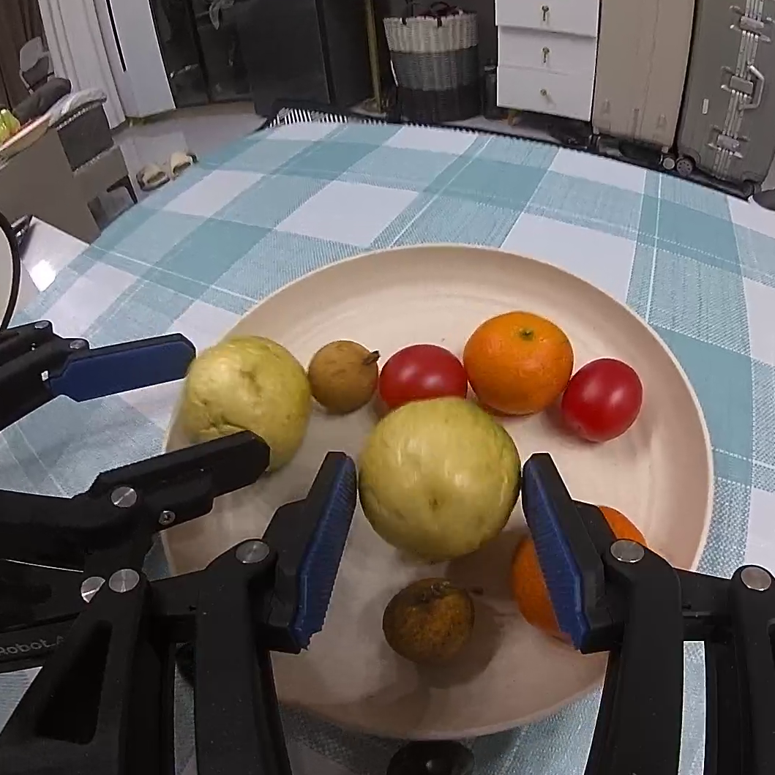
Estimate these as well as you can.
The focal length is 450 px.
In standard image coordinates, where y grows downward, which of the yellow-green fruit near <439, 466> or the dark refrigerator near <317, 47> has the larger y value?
the yellow-green fruit
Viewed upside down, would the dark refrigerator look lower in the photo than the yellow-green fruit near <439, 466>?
yes
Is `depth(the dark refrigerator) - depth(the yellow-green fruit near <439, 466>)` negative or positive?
positive
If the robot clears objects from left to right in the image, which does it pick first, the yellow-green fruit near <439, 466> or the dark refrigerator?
the dark refrigerator
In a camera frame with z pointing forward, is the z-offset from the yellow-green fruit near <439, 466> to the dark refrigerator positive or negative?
positive
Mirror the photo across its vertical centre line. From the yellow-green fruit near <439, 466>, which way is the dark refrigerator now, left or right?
right
